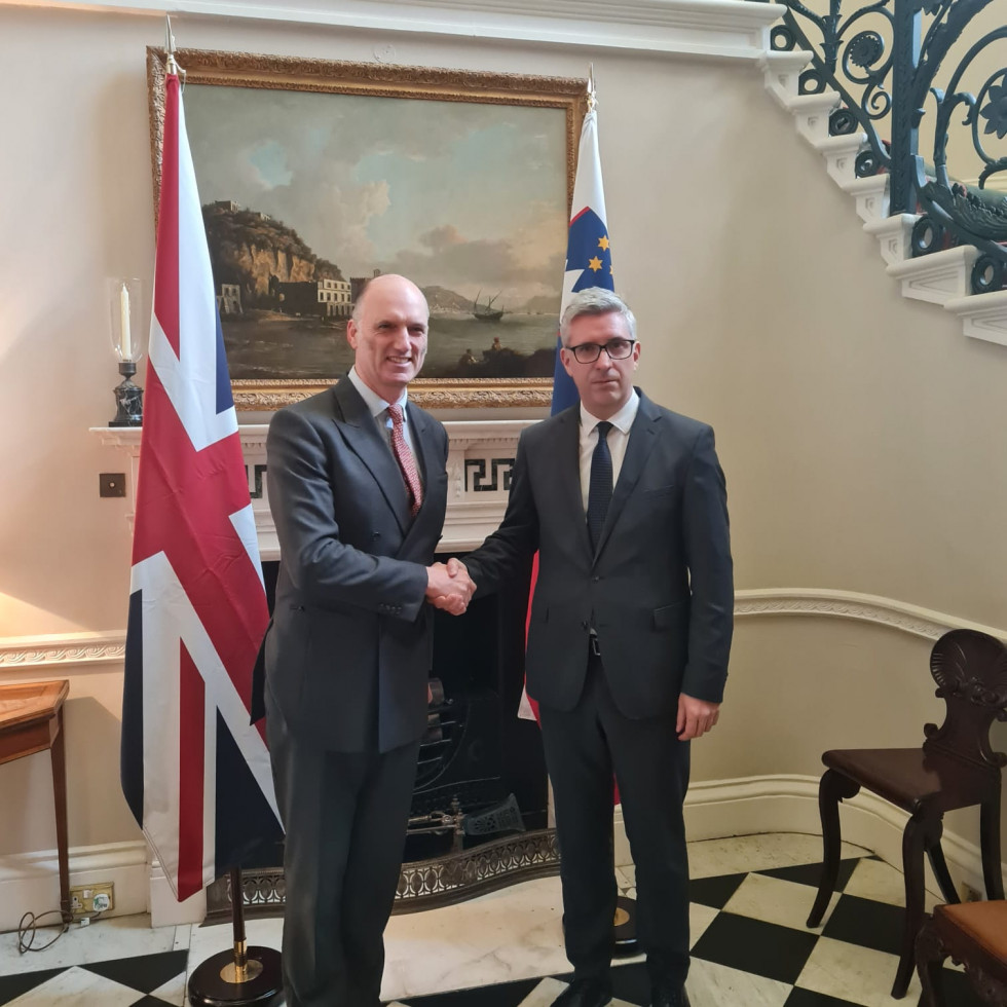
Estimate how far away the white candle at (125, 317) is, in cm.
252.0
